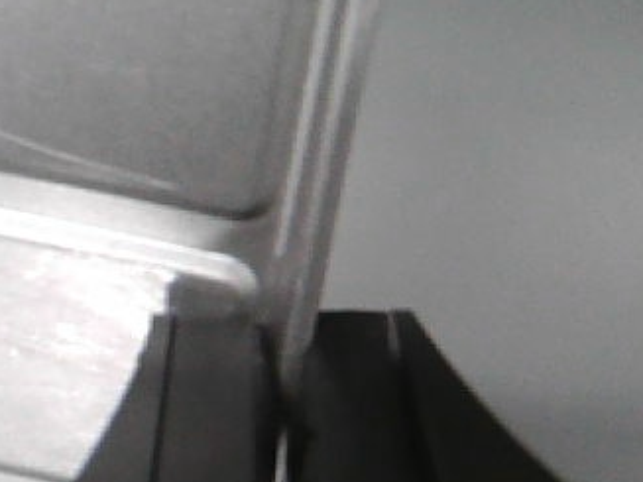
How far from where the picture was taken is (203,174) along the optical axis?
0.13 meters

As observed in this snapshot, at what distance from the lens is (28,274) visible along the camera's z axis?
135mm

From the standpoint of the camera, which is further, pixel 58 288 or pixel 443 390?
pixel 58 288

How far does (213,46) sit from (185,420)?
0.05m

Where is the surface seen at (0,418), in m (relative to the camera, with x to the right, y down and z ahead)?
(-0.047, 0.026, 0.145)

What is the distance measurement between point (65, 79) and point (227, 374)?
1.87 inches

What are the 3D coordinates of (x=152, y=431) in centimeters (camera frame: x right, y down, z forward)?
(-1.6, 1.7, 9.1)

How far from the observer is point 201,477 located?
0.09 metres

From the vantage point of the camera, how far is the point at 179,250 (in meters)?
0.13

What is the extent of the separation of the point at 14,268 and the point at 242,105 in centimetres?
4.1

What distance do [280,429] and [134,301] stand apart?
3.8cm

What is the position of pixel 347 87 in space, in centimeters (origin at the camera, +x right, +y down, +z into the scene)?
(0.3, -1.8, 11.2)

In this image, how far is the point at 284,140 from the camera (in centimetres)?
12.3

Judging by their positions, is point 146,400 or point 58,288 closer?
point 146,400

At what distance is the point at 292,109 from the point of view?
0.396 feet

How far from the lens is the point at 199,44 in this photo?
11.9 cm

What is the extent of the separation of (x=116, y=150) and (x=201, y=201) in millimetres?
13

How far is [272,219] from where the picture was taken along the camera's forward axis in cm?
12.5

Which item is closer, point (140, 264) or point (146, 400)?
point (146, 400)

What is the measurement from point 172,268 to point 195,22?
1.31 inches

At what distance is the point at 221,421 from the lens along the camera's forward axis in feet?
0.30
